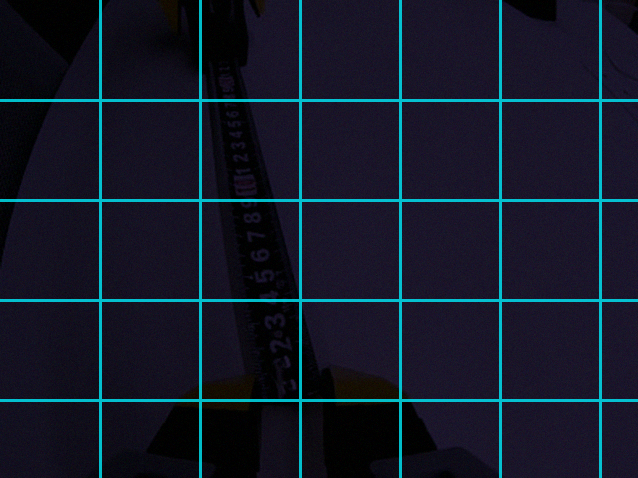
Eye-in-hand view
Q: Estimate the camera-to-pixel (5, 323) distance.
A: 12.7 cm.
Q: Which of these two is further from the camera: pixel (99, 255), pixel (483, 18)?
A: Pixel (483, 18).
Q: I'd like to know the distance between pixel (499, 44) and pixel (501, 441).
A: 35.3 cm.
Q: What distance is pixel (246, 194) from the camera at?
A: 16.2 cm.
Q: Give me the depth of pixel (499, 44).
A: 28.3 cm.
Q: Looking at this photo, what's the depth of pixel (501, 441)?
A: 11.4 cm.
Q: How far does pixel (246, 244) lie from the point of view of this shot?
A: 14.8 cm.
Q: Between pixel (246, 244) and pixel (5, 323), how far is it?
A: 15.0 cm.
